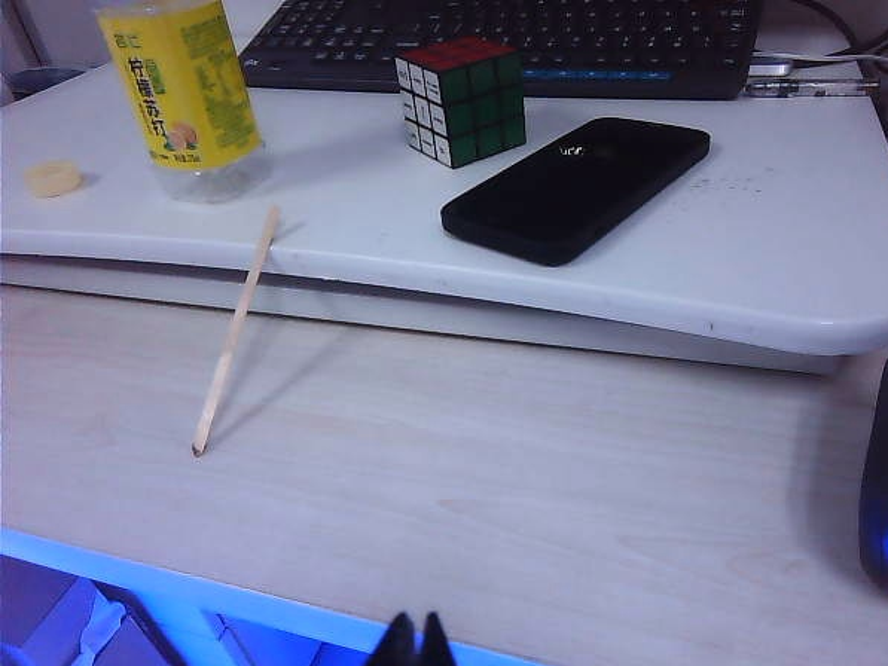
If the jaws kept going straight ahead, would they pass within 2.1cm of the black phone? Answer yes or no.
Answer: no
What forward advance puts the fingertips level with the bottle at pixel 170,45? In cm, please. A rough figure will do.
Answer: Counting only the direction the gripper points, the bottle at pixel 170,45 is ahead of the jaw tips by 33cm.
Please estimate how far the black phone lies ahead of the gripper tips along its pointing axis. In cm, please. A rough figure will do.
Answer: Along where the gripper points, the separation between its tips and the black phone is 27cm.
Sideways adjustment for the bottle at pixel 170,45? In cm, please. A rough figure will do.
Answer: The lateral shift required before the jaws line up with the bottle at pixel 170,45 is 16cm to the left.
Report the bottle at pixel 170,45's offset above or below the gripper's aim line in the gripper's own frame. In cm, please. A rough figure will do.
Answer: Looking through the wrist camera, the vertical separation between the gripper's forward line and the bottle at pixel 170,45 is 3cm up.
